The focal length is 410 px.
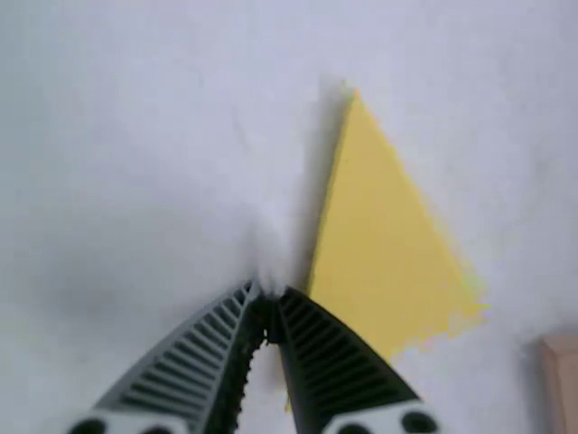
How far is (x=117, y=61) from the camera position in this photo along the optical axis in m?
0.101

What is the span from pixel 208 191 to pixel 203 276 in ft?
0.090

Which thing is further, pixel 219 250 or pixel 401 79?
pixel 219 250

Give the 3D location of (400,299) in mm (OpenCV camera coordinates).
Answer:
(37, 27, 127)

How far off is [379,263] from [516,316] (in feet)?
0.155

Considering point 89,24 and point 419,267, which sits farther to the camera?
point 419,267

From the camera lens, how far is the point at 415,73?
0.100 metres

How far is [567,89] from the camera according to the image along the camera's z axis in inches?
3.98

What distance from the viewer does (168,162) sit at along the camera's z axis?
112 millimetres

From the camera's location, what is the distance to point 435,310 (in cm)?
12.8

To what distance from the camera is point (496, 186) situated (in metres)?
0.112

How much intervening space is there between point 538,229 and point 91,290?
0.133 meters

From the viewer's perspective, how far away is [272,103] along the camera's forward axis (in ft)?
0.345

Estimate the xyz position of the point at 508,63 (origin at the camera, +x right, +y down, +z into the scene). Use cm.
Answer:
(5.5, -3.6, 9.9)

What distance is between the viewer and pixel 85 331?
0.437 ft

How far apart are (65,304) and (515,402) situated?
0.501 ft

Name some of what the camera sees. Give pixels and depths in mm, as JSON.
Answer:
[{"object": "yellow triangle", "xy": [379, 245], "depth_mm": 120}]

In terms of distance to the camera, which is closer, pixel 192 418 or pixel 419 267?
pixel 192 418
